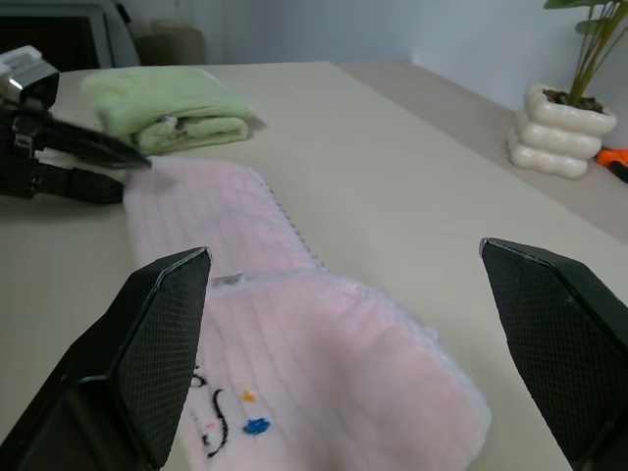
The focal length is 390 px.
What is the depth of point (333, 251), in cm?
29.7
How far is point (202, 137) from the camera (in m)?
0.408
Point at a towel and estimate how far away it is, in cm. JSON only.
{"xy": [160, 108], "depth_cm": 37.2}
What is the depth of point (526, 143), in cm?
45.3
